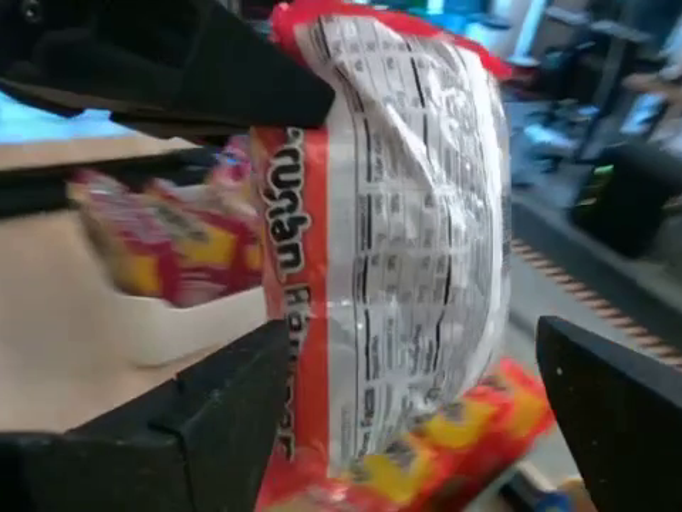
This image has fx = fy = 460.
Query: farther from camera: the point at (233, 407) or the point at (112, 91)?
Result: Looks like the point at (112, 91).
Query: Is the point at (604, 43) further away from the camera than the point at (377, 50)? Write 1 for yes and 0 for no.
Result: 1
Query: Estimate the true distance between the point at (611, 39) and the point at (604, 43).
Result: Approximately 4.7 inches.
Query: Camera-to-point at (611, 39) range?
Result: 117.4 inches or so.
